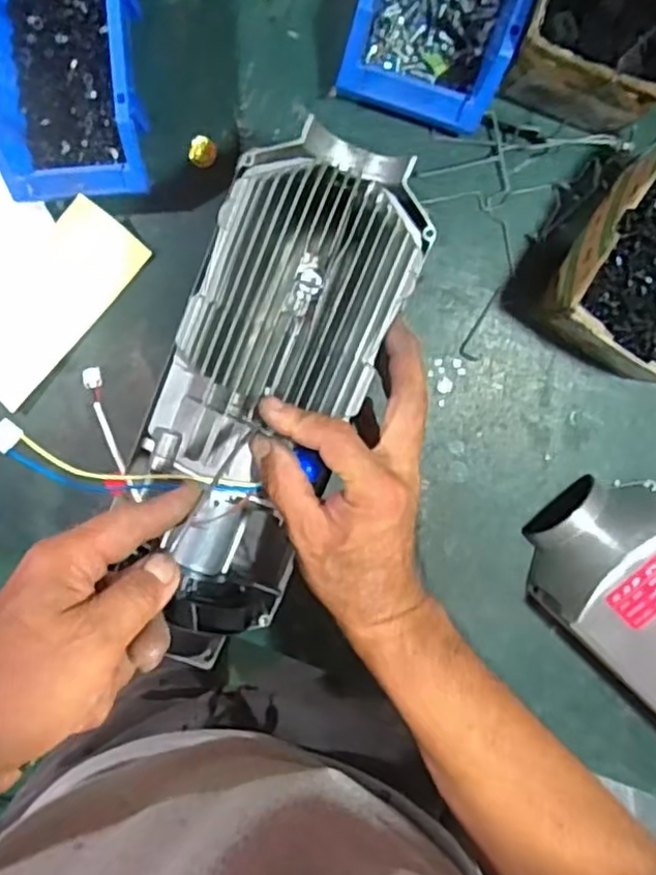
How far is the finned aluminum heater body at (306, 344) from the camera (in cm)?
46.4
